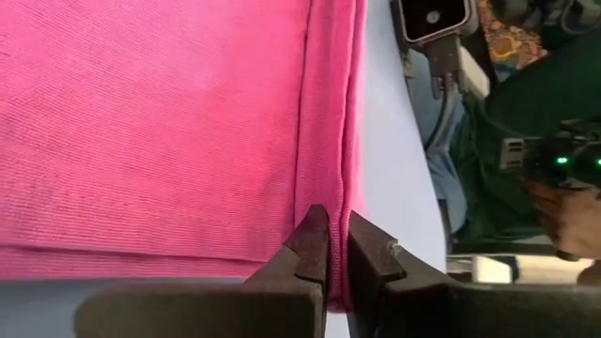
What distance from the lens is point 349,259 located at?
0.275 ft

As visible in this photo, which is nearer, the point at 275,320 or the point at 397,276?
the point at 275,320

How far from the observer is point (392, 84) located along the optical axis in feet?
0.676

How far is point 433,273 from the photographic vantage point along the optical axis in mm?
61

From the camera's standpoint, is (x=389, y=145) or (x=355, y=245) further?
(x=389, y=145)

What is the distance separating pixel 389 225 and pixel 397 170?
38mm

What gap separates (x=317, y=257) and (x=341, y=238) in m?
0.022

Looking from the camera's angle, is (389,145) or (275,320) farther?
(389,145)

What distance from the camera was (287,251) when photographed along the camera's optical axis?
71mm

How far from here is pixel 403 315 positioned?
0.050m

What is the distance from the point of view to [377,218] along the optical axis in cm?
17.7

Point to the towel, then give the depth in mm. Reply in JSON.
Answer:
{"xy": [337, 211], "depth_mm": 95}

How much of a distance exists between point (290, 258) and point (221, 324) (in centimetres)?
3.2

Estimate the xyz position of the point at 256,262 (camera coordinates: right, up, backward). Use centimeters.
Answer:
(-1.7, -3.4, -11.4)

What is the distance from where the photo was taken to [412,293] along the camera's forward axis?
0.048 meters

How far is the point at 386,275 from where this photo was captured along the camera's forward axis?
6.1 cm

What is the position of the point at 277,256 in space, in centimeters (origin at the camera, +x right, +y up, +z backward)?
(-0.6, -1.9, -6.9)

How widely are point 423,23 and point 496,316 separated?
228 millimetres
